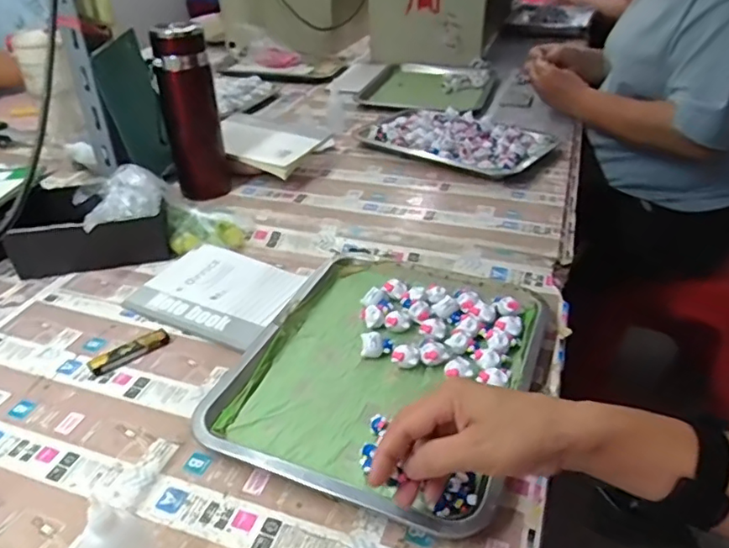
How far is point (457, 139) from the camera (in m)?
0.883
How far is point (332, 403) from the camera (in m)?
0.541
